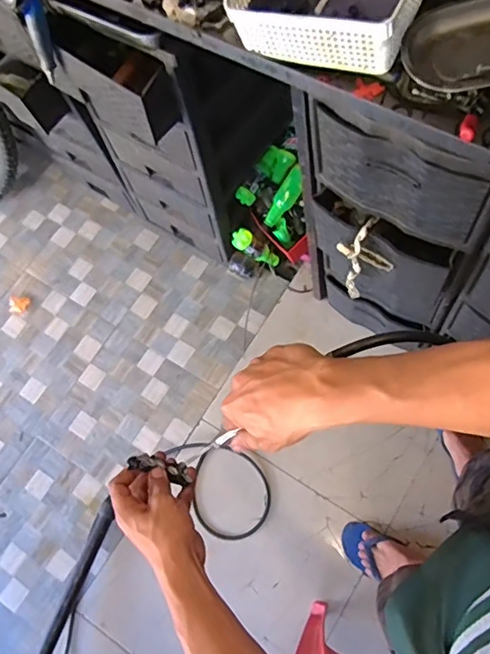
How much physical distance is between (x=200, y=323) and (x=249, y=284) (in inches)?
7.52

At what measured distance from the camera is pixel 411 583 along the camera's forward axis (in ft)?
1.825

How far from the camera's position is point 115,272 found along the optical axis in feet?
5.594

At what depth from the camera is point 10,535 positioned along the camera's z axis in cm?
146.7

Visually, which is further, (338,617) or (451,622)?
(338,617)

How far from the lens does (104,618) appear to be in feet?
4.406

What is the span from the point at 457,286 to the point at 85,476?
3.660ft

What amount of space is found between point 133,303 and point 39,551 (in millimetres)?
754

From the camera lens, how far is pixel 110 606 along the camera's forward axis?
135.8 centimetres

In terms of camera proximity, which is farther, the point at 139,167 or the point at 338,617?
the point at 139,167

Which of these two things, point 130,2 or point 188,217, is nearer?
point 130,2

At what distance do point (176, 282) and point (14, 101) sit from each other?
62.6 centimetres

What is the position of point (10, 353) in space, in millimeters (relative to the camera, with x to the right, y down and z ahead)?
(-721, 85, 1654)

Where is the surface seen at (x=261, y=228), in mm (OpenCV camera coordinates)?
(52, -280, 1493)

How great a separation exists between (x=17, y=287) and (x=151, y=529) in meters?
1.411

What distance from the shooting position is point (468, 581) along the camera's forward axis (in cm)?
45.1

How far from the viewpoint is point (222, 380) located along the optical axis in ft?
4.968

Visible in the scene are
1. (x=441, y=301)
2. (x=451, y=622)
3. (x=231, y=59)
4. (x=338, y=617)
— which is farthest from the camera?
(x=338, y=617)

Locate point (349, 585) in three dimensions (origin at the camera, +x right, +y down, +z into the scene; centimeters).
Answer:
(26.6, 65.9, 125.9)

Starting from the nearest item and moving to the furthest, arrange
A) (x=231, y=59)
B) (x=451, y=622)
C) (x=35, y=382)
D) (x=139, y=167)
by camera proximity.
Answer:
(x=451, y=622) → (x=231, y=59) → (x=139, y=167) → (x=35, y=382)

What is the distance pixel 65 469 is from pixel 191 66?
3.624ft

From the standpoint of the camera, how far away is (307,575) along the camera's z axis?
1.289 meters

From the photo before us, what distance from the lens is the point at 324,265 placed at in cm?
134.1
